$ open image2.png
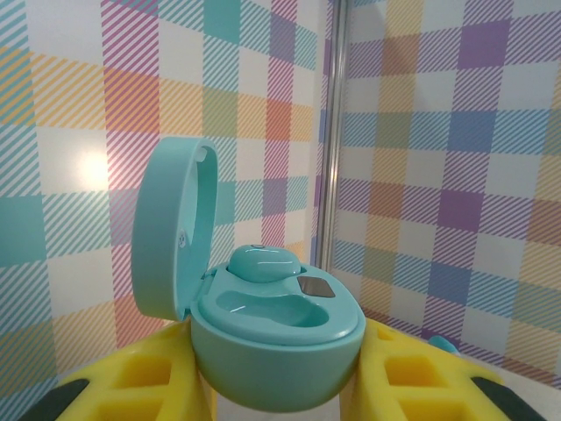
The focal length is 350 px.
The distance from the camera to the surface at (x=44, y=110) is 43.7 centimeters.
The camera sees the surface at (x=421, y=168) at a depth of 82.6 centimeters.
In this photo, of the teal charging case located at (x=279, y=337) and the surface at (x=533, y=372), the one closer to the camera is the teal charging case located at (x=279, y=337).
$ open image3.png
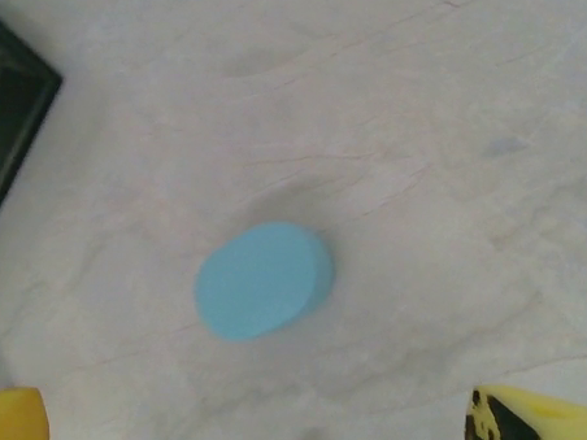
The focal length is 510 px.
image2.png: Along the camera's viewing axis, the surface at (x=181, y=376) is 6.2 centimeters out.
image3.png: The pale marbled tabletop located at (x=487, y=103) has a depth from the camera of 19.4 centimeters.
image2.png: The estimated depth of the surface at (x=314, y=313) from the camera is 7.7 centimeters.
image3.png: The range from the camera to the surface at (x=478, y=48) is 19.7 centimeters.
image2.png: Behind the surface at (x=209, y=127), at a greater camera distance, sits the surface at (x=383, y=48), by 20.4 centimeters.
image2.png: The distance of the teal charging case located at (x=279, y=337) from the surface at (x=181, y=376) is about 2.0 centimeters.
